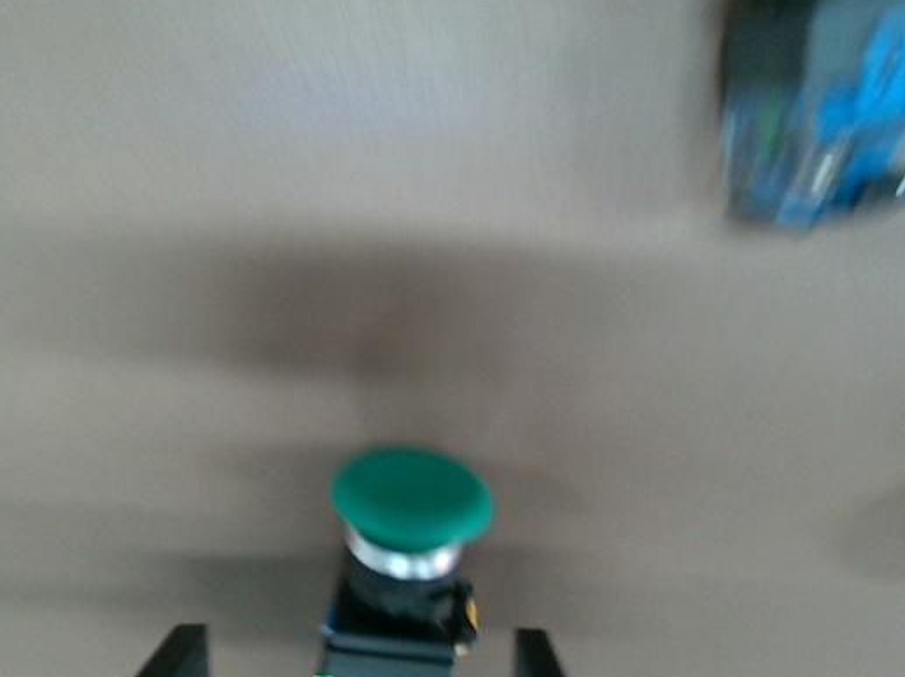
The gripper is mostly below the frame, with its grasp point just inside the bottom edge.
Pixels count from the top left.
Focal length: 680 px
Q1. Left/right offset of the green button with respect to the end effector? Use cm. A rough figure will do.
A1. 1 cm right

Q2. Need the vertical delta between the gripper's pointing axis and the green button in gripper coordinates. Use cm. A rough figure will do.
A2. 4 cm up

